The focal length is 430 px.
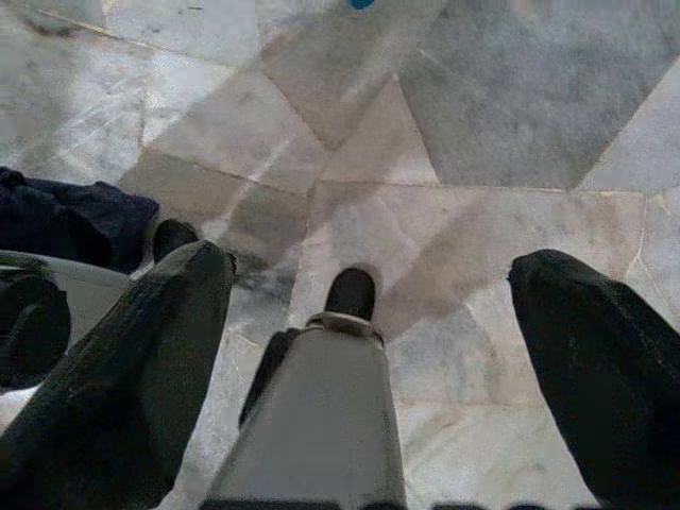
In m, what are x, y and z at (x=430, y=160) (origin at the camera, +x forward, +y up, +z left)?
(0.629, 0.130, -0.133)

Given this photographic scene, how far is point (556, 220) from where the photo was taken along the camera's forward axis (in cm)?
62.2

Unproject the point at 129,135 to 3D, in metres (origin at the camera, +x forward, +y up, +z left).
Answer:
(0.651, 0.174, 0.318)

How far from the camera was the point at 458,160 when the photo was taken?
62.7cm

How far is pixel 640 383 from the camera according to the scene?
62 mm

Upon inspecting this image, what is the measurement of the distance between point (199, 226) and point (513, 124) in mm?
484

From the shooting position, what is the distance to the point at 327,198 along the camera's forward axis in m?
0.639

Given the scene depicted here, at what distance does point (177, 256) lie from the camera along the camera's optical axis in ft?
0.286

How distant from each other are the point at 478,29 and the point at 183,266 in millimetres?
668

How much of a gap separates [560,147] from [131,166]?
63.3cm

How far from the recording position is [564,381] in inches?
3.15

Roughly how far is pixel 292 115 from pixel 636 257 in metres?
0.539

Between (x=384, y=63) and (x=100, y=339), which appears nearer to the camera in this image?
(x=100, y=339)

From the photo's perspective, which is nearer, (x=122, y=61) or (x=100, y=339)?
(x=100, y=339)

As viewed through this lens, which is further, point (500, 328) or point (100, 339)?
point (500, 328)

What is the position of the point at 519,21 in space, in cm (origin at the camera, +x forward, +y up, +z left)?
(61.6, 32.7, -25.7)

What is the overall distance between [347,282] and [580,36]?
18.96 inches

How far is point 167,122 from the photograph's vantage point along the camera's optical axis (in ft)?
2.125

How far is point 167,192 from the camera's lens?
649 mm

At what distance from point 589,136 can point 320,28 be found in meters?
0.419

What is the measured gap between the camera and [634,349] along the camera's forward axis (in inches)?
2.50
